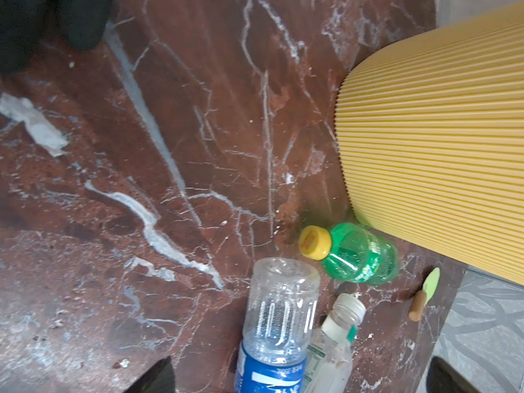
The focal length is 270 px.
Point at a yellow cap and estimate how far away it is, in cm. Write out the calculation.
Location: (315, 238)
Opposite edges: (299, 238), (331, 247)
Size in pixels = √((331 − 299)² + (247 − 238)²) = 33 px
True size ≈ 3.2 cm
Distance from the camera = focal length × true size ÷ size in pixels = 270 × 3.2 ÷ 33 = 26.2 cm
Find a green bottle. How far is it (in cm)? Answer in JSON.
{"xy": [359, 257], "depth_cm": 28.3}
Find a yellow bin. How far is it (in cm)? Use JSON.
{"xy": [512, 124], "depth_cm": 18.4}
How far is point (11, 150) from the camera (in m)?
0.140
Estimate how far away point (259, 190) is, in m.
0.252
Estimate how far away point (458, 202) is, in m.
0.232
